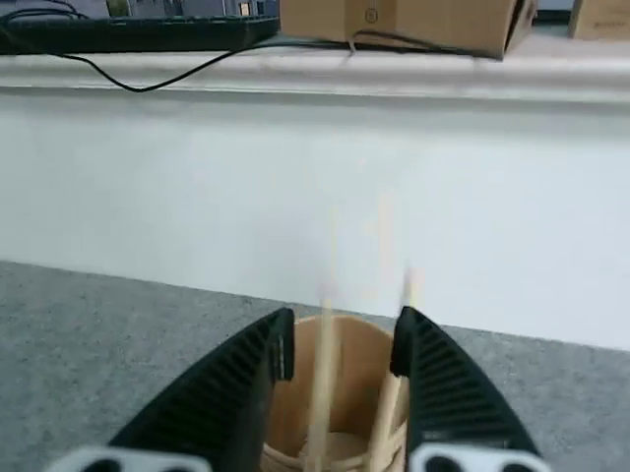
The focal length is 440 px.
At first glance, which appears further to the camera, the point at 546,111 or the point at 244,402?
the point at 546,111

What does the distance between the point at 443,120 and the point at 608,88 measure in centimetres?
11.4

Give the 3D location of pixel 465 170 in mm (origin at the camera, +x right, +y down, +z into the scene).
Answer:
(118, -56, 378)

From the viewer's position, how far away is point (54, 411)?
1.268 ft

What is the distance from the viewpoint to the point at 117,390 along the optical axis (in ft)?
1.326

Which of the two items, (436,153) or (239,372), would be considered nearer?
(239,372)

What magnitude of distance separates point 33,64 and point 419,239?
38.2 centimetres

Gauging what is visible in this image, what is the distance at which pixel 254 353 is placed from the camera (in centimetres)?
10.4

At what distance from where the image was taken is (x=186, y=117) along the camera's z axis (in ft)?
1.374

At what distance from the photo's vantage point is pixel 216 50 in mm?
365

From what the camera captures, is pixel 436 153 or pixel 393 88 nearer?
pixel 393 88

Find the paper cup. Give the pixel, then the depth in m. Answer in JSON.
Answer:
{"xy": [356, 365], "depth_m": 0.212}

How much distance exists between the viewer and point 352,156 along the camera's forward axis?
0.397 meters

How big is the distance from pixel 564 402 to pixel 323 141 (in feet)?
1.001

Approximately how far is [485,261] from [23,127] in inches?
19.51

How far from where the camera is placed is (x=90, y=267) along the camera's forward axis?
55.8 centimetres

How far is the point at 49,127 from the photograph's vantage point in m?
0.465

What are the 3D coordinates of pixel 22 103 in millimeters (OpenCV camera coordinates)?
(-314, -137, 458)
